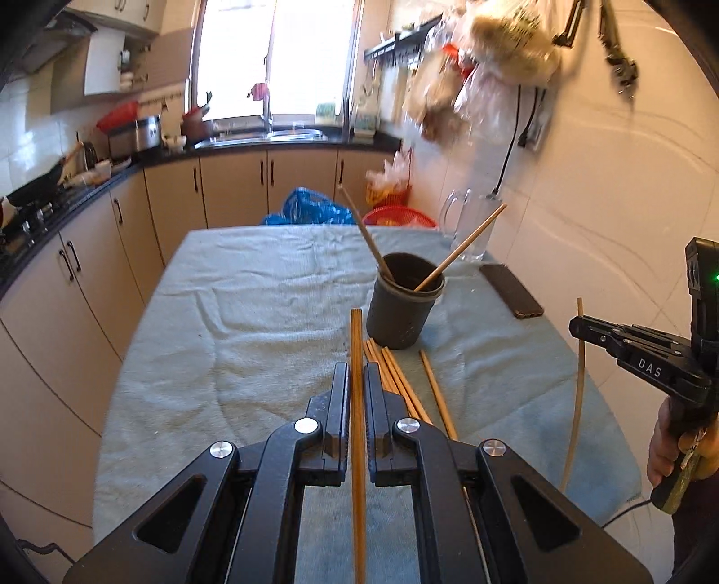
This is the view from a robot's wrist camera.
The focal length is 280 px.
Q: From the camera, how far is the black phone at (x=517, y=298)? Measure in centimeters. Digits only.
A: 47.5
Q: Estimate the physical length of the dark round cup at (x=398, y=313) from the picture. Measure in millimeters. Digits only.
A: 123
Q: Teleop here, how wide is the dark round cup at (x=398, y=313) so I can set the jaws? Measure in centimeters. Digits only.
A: 7.0
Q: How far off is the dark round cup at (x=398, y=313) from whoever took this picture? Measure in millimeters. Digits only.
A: 317
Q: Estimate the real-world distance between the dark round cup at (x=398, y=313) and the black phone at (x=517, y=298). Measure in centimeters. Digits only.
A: 30.9
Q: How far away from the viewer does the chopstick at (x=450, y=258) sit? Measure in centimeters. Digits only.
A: 32.0
